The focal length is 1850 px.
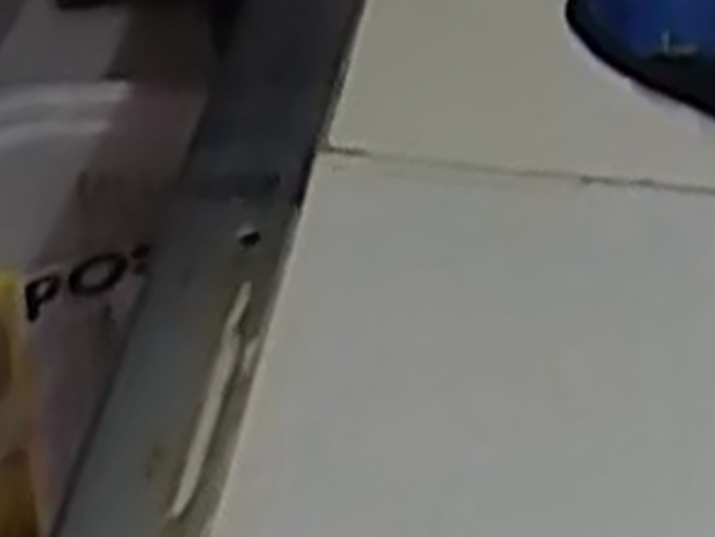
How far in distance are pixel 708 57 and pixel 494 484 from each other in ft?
0.841

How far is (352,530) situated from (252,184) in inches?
7.52

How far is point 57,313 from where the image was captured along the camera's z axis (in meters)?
1.299

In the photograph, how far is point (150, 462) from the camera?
0.641 metres

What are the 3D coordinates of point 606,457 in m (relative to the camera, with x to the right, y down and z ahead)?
(0.090, 0.068, 0.666)

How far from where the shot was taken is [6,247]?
171.1 cm

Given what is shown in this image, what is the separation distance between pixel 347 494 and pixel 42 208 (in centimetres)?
106.2

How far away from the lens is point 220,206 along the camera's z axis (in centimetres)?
76.0

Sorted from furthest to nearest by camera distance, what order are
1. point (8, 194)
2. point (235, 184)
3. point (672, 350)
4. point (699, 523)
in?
point (8, 194)
point (235, 184)
point (672, 350)
point (699, 523)

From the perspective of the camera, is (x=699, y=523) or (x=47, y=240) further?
(x=47, y=240)

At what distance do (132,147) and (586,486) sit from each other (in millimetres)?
1034

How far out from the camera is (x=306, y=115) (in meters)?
0.792

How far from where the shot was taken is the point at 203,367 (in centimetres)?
67.2

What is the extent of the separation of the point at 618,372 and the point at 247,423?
144 millimetres

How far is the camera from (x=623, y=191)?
0.767 meters

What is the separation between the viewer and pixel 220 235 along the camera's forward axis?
0.747m

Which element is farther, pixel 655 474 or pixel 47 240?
pixel 47 240

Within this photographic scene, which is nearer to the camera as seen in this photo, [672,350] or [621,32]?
[672,350]

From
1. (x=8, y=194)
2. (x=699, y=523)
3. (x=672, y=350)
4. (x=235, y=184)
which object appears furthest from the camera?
(x=8, y=194)

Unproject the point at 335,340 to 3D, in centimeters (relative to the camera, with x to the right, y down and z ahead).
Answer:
(-0.8, 2.7, 69.7)

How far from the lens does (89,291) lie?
1.290 meters

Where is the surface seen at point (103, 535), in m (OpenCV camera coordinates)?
(-0.083, 0.088, 0.623)

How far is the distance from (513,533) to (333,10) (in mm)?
325
